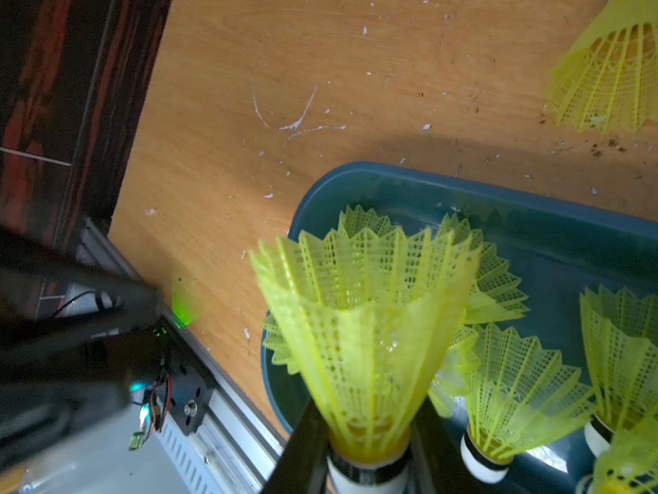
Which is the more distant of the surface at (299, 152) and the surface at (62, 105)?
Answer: The surface at (62, 105)
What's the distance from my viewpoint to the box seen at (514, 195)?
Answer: 4.5 inches
